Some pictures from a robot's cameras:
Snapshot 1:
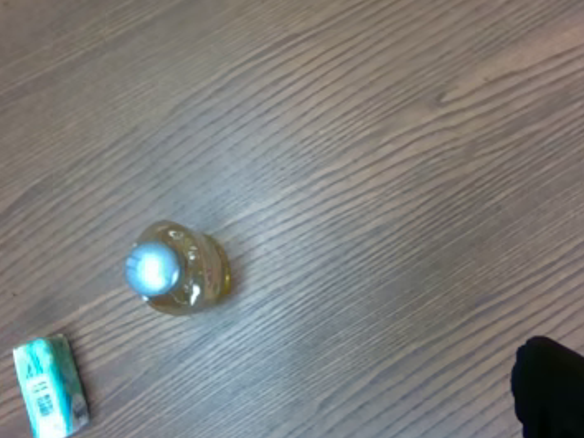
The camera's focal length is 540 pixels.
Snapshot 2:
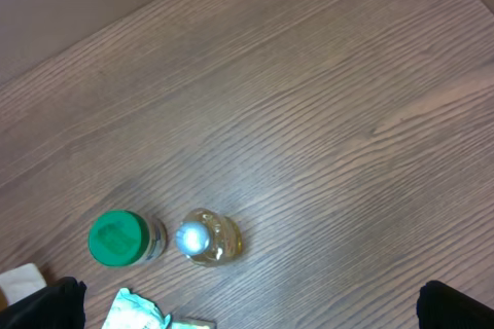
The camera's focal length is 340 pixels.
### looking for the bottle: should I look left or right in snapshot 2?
Left.

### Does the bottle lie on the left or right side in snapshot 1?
Left.

